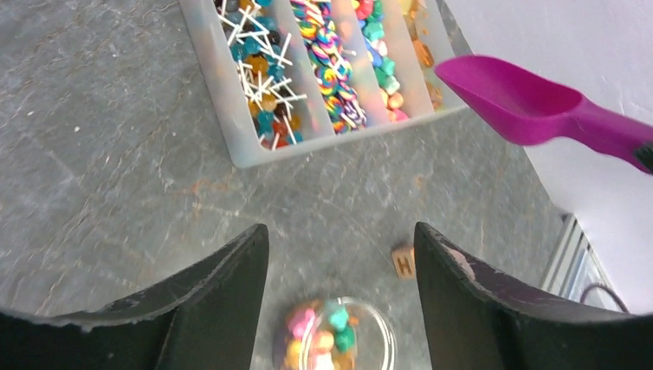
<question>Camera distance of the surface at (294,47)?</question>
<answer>324 mm</answer>
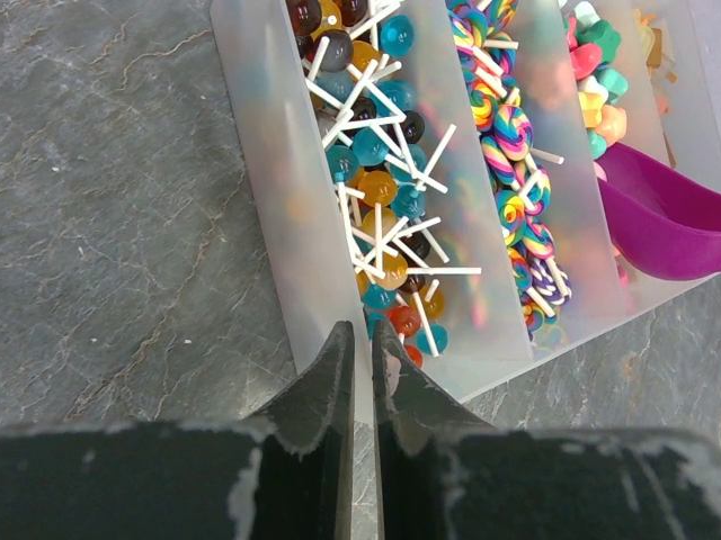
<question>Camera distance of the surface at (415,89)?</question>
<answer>198 mm</answer>
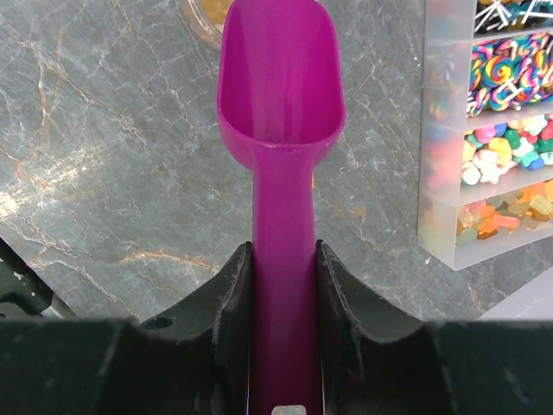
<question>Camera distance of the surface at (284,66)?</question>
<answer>205 mm</answer>
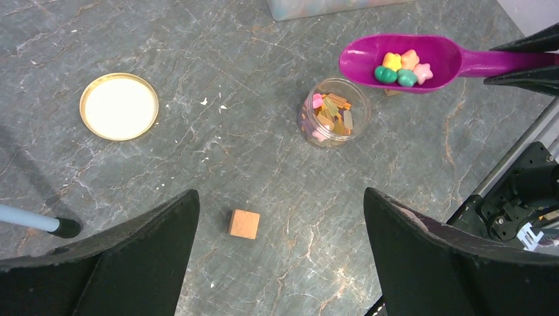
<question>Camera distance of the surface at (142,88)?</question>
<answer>355 mm</answer>
